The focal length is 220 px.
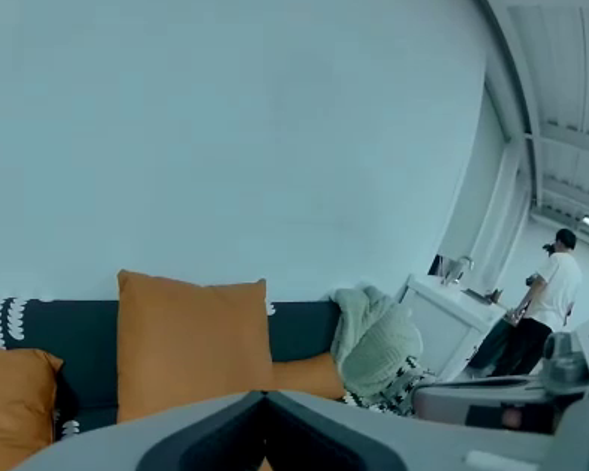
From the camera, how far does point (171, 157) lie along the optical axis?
489 mm

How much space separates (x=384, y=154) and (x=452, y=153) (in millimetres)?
622

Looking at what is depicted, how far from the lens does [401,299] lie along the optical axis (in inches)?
50.48

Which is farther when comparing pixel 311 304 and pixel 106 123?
pixel 311 304

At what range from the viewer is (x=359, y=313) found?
2.906ft

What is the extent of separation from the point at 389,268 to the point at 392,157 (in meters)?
0.525

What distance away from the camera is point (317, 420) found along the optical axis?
0.060 metres

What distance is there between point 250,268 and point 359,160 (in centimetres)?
53.2

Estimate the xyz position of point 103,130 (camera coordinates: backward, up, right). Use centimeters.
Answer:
(-39.0, 25.5, -40.3)

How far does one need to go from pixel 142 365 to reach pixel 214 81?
0.664 m

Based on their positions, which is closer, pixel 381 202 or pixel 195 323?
pixel 195 323

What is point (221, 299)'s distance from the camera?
1.684 ft

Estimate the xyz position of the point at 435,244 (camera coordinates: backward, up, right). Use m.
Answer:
(-1.337, -0.027, 0.885)

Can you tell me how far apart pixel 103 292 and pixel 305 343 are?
68.9 centimetres

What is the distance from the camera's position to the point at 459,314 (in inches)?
40.16

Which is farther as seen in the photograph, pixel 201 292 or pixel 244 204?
pixel 244 204

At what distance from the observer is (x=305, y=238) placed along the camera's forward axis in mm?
767

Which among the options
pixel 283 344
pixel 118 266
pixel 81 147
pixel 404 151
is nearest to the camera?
pixel 81 147

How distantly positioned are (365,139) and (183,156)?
602 mm

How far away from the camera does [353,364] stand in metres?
0.799

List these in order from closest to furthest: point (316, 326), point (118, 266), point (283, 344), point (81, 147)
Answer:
1. point (81, 147)
2. point (118, 266)
3. point (283, 344)
4. point (316, 326)

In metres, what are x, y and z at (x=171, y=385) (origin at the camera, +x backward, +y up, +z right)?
(-0.343, -0.293, -0.245)

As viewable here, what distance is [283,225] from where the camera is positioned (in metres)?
0.706
